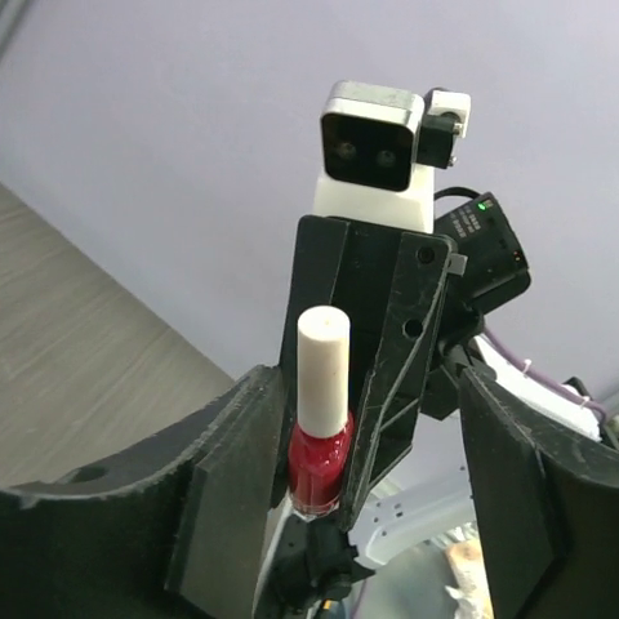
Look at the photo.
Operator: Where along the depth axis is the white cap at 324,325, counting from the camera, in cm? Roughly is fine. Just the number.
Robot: 14
